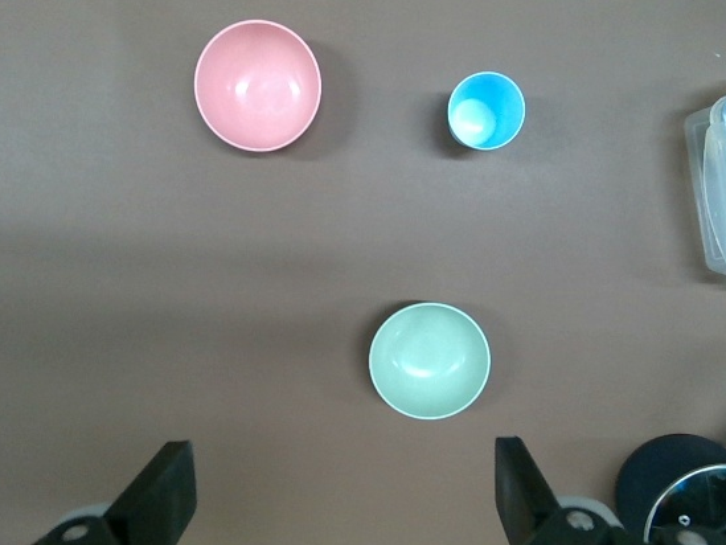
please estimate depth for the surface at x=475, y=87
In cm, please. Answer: 54.5cm
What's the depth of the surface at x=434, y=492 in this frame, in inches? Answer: 25.7in
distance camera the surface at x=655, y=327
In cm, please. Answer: 60.4cm
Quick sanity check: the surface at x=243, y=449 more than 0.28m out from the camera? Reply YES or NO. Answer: YES
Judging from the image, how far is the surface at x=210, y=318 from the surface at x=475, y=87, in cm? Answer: 40.9cm
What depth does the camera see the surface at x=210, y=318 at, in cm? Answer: 63.2cm
